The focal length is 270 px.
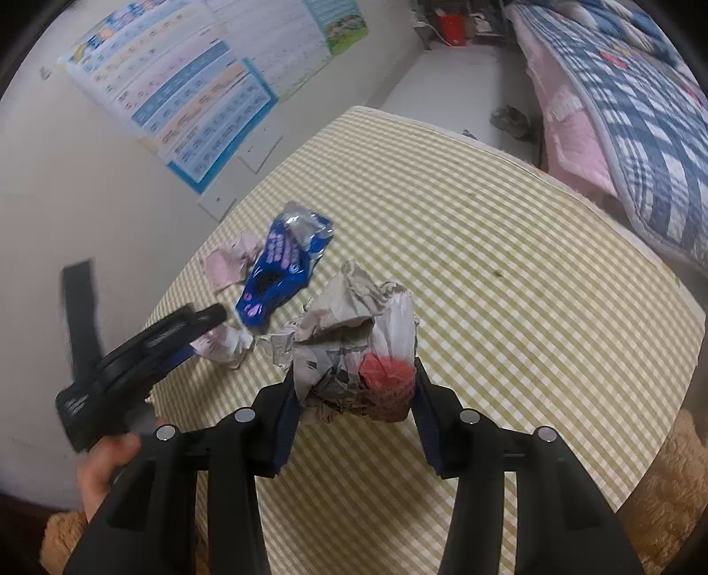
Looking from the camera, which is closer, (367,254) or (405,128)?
(367,254)

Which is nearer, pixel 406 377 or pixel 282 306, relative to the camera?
pixel 406 377

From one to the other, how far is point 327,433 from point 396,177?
253 mm

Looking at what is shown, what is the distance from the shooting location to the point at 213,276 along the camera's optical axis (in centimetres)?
29.4

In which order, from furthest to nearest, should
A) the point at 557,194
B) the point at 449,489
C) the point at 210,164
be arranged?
1. the point at 210,164
2. the point at 557,194
3. the point at 449,489

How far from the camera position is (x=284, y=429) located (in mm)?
79

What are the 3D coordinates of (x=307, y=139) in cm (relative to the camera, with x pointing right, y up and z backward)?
(-16.3, 56.1, -82.9)

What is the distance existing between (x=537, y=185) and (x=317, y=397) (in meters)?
0.259

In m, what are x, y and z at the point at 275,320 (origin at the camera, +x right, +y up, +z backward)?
(-0.075, -0.021, -0.252)

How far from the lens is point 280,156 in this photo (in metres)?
0.764

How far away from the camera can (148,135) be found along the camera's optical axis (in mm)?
400

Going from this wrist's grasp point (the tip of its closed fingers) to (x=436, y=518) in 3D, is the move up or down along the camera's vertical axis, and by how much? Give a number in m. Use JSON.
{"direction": "down", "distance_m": 0.118}

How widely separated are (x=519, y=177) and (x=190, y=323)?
320 millimetres

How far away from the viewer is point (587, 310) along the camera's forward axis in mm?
150

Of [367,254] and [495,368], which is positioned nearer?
[495,368]

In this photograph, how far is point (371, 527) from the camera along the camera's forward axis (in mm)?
150

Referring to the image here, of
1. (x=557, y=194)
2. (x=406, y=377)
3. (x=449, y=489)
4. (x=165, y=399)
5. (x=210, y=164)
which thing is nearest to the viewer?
(x=406, y=377)

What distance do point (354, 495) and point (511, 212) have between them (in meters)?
0.266

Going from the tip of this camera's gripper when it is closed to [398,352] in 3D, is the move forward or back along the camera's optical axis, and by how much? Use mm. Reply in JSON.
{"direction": "back", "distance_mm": 32}

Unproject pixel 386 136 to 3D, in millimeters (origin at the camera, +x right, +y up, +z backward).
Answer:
(41, 205, -300)

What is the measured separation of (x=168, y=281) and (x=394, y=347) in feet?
2.240

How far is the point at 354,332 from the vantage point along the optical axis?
9.9 centimetres

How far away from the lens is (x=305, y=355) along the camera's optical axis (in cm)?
9.7

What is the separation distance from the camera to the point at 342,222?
26.8cm

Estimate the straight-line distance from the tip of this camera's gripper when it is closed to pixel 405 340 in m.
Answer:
0.041

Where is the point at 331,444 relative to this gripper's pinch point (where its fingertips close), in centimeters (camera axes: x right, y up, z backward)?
(-1.9, -7.6, -5.9)

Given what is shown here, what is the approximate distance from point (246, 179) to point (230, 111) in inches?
8.49
